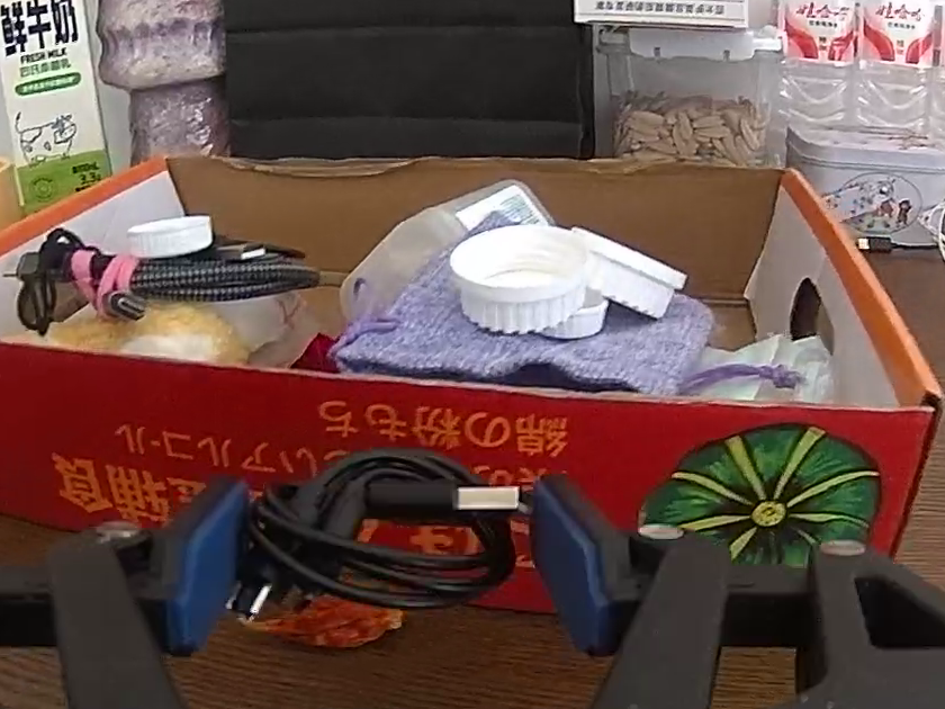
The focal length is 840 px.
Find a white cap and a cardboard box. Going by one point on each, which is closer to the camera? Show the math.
White cap: pixel (192, 232), depth: about 27.9 cm
Cardboard box: pixel (48, 436), depth: about 23.2 cm
Depths: 23.2 < 27.9
Answer: cardboard box
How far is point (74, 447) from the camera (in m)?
0.230
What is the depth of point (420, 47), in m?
0.537
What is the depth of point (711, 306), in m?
0.387
